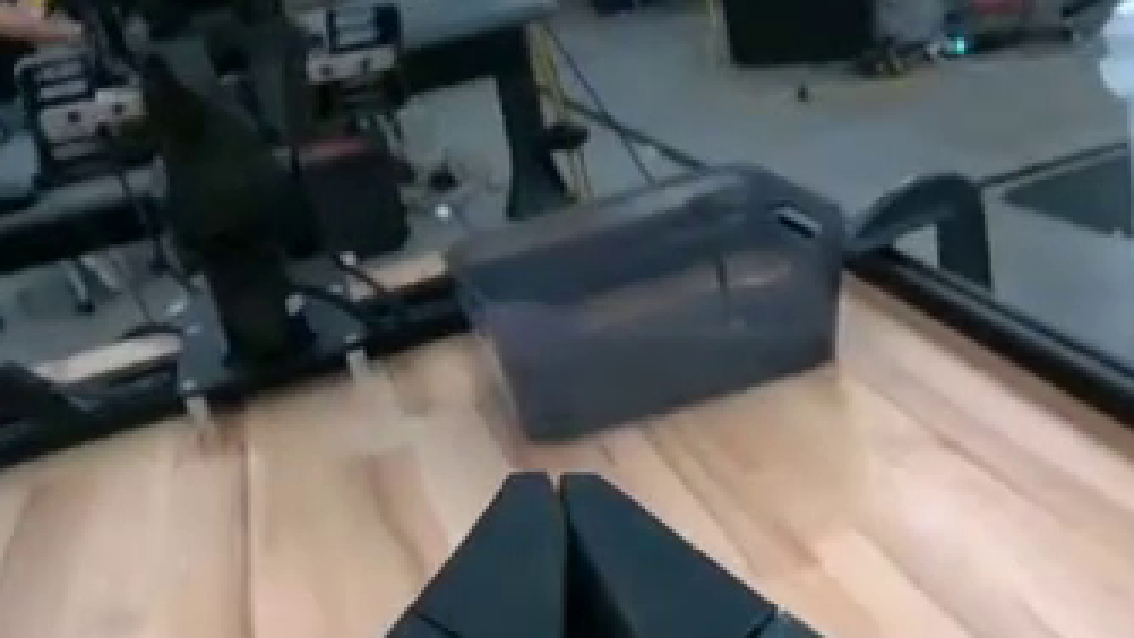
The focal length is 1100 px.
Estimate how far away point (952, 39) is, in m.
4.17
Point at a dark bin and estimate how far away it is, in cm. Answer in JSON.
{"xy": [606, 351], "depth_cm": 56.0}
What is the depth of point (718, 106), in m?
4.24
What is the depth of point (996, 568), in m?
0.41
